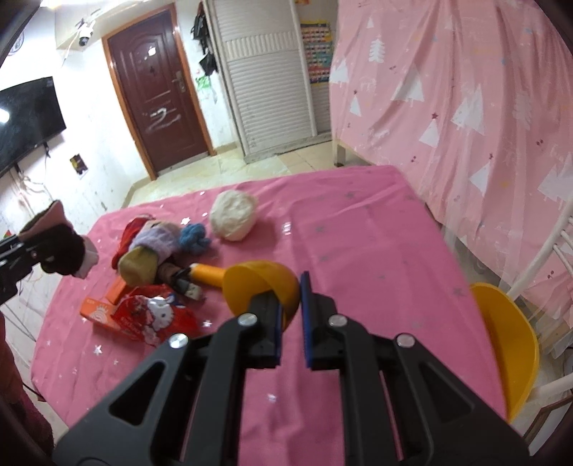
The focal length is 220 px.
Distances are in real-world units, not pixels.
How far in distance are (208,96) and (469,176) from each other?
2461mm

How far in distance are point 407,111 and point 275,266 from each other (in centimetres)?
119.3

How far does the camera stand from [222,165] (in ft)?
7.241

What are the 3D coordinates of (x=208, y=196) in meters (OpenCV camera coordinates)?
(-0.123, -0.044, 0.309)

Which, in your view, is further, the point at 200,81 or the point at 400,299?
the point at 200,81

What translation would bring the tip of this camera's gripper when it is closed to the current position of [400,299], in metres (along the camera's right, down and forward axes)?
(0.086, 0.022, 0.025)

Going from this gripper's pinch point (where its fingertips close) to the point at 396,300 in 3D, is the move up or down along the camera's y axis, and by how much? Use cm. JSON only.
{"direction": "down", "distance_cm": 2.3}

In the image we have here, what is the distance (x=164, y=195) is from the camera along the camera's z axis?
6.513 ft

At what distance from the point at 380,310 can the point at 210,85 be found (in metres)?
2.575

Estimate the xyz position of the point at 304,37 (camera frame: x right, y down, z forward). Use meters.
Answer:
(0.130, -1.759, 1.497)

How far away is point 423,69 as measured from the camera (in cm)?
71.1

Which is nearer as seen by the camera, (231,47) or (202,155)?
(231,47)

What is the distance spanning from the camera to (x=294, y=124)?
6.624ft

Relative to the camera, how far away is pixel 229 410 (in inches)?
1.60

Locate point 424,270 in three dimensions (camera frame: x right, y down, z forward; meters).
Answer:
(0.119, 0.040, 0.167)

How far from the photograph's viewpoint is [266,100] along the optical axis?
1782mm

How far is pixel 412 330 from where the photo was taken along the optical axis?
0.434 ft

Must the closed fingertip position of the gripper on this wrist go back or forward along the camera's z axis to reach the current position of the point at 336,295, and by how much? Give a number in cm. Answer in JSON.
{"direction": "forward", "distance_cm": 3.9}

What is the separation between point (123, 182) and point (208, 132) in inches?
48.30

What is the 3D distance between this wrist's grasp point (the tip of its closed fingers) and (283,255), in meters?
0.080

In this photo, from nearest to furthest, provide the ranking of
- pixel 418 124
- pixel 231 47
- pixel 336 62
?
pixel 418 124 → pixel 336 62 → pixel 231 47

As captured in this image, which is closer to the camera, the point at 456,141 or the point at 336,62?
the point at 456,141

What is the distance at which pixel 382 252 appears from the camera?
0.625 ft

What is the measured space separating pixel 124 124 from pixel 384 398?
291.6 cm

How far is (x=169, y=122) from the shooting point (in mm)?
2081

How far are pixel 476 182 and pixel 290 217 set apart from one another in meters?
0.885

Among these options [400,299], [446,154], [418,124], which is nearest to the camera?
[400,299]
